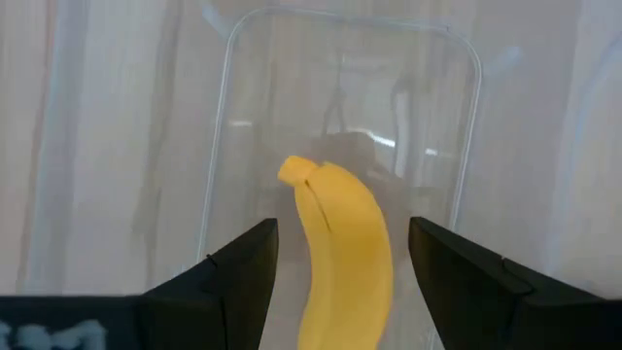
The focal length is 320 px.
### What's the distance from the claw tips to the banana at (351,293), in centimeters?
2.5 cm from the fingertips.

